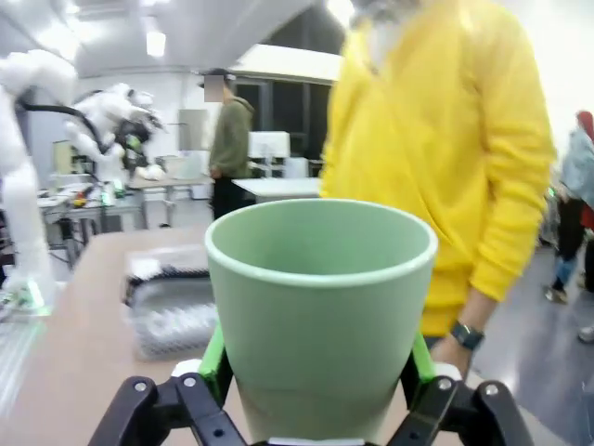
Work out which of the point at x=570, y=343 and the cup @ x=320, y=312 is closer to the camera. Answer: the cup @ x=320, y=312
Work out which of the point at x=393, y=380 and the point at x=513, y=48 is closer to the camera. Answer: the point at x=393, y=380
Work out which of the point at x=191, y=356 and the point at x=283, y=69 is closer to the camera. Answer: the point at x=191, y=356
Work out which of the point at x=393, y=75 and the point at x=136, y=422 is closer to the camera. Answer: the point at x=136, y=422
